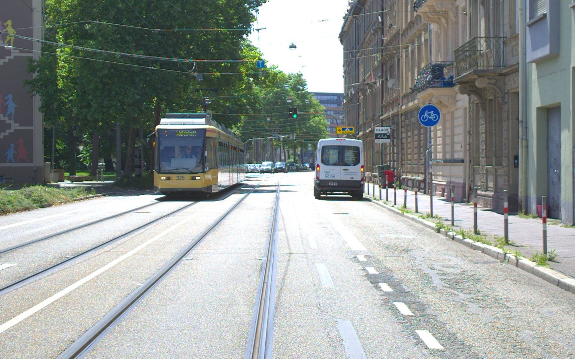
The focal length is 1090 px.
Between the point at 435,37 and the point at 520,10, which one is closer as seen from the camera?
the point at 520,10

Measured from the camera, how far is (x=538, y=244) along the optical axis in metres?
19.3

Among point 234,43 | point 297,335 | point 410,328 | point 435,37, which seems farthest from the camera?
point 234,43

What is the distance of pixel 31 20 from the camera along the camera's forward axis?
63.1 meters

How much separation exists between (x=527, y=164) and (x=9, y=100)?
39447 millimetres

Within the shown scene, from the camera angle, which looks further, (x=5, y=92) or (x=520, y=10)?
(x=5, y=92)

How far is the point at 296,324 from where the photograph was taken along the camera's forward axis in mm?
10444

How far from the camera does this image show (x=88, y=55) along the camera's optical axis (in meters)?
55.4

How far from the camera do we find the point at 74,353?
874 centimetres

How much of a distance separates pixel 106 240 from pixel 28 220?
27.1 ft

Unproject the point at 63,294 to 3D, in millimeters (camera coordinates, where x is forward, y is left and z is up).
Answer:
(12415, 2549, -1306)

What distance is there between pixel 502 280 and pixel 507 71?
17481 mm

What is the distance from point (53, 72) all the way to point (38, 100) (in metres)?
3.41

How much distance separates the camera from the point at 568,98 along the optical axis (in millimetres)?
25550

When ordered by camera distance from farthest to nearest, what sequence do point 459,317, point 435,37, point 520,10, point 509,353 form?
point 435,37
point 520,10
point 459,317
point 509,353

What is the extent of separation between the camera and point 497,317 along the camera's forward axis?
37.0 ft

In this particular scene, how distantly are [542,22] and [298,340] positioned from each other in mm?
19036

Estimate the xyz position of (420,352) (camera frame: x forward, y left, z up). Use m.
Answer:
(8.97, -1.10, -1.41)

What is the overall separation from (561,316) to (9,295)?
6.05m

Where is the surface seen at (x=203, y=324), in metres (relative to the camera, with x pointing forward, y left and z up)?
(10.39, 0.80, -1.38)

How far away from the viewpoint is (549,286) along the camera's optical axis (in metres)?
14.3

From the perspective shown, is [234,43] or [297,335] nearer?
[297,335]

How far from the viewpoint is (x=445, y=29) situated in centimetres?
4571
